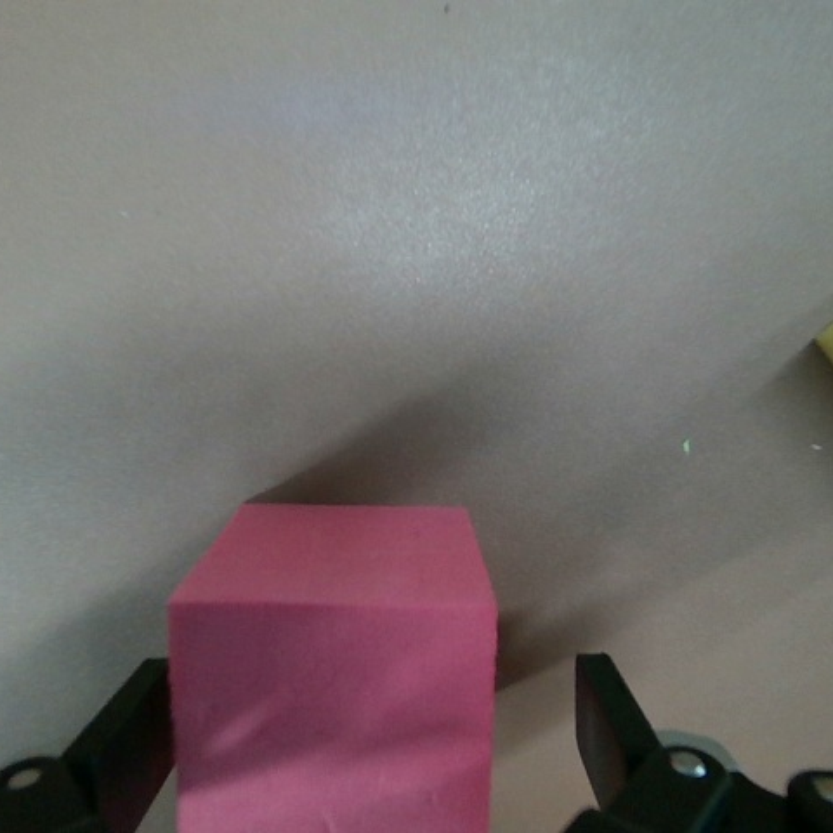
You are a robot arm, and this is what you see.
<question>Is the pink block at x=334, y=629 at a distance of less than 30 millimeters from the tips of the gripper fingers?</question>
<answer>No.</answer>
